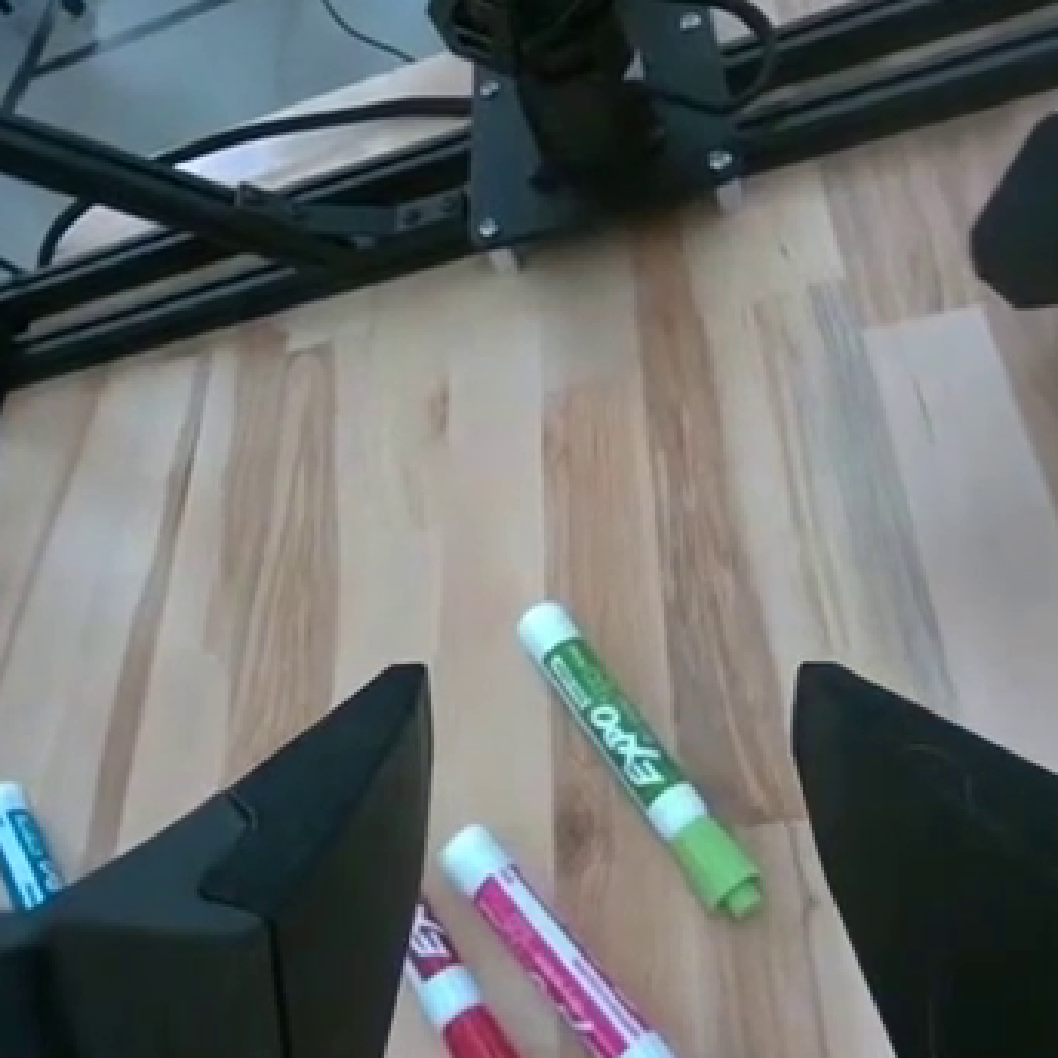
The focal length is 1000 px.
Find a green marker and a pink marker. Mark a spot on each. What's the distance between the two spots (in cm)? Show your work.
Green marker: at (708, 853), depth ≈ 29.1 cm
Pink marker: at (509, 893), depth ≈ 30.7 cm
Gap in the image plane ≈ 6.1 cm
Depth gap = 30.7 - 29.1 = 1.6 cm
Distance = √(gap in the image plane² + depth gap²) = √(6.1² + 1.6²) = 6.3 cm
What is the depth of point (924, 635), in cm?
31.8
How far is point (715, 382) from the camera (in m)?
0.397
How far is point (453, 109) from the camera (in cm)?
54.5
